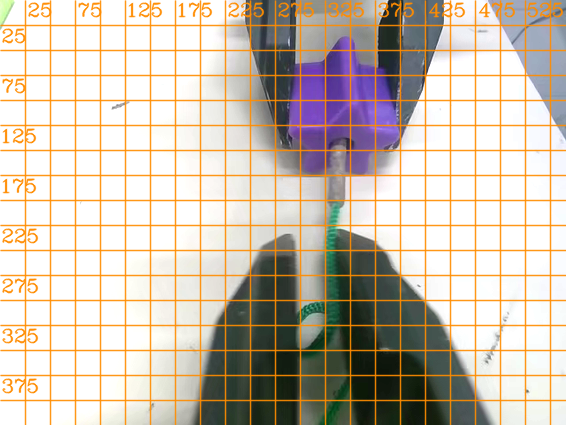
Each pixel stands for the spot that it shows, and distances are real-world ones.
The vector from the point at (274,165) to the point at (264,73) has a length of 29 mm.
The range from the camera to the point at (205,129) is 125 mm.
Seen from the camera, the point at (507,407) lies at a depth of 78 mm.
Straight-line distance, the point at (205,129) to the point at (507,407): 118 mm.
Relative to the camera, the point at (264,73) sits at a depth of 104 mm.
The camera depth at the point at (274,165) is 116 mm.
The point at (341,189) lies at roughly 97 mm from the camera.
